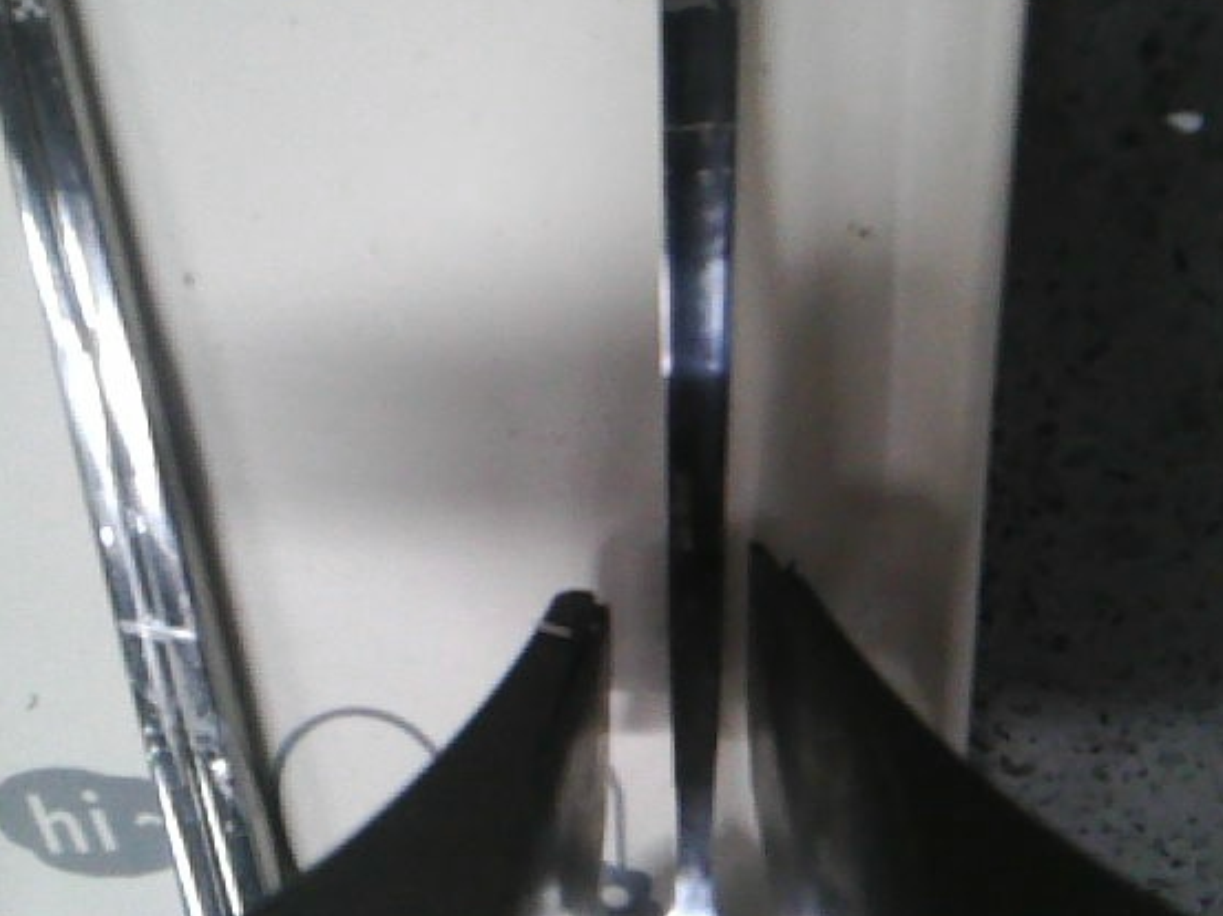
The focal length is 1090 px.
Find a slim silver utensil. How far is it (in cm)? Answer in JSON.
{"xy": [220, 826], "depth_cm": 14.6}
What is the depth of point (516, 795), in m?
0.076
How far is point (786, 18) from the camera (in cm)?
10.6
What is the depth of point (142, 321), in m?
0.125
